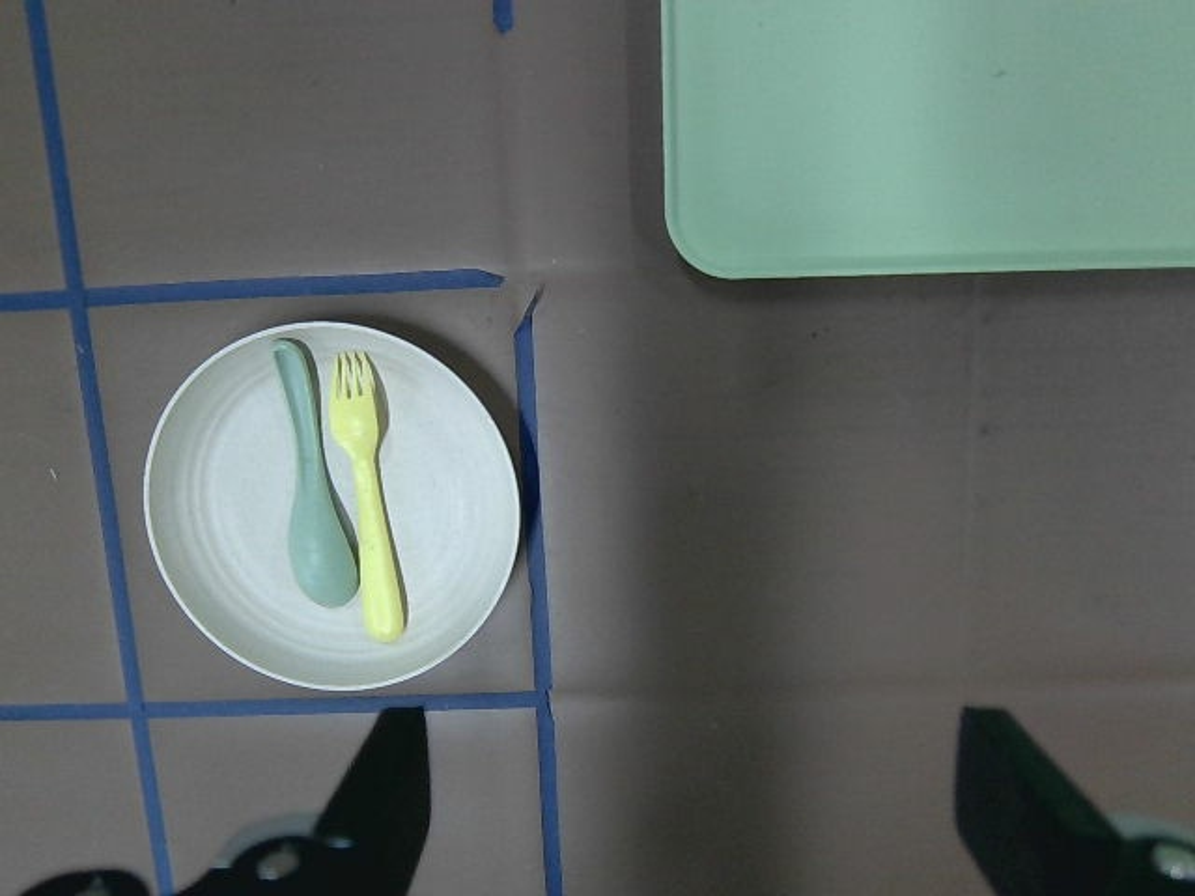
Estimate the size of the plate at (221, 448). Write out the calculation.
True span: about 20.2 cm
Edge pixels: (195, 370), (466, 640)
Span in pixels = sqrt((466 - 195)^2 + (640 - 370)^2) = 383 px
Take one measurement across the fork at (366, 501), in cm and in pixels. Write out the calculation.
True span: about 16.1 cm
Edge pixels: (345, 353), (386, 641)
Span in pixels = sqrt((386 - 345)^2 + (641 - 353)^2) = 291 px
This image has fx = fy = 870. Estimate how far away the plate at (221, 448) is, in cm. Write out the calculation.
Depth = focal length * true span / span in pixels = 870 * 20.2 / 383 = 45.9 cm
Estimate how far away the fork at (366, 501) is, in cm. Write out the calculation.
Depth = focal length * true span / span in pixels = 870 * 16.1 / 291 = 48.1 cm
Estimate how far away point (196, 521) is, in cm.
48.5
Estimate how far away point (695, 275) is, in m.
0.455
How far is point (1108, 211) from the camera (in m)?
0.442
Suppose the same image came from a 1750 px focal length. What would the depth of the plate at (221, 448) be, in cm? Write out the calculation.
Depth = focal length * true span / span in pixels = 1750 * 20.2 / 383 = 92.3 cm
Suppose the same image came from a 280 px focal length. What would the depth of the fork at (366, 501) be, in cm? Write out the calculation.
Depth = focal length * true span / span in pixels = 280 * 16.1 / 291 = 15.5 cm
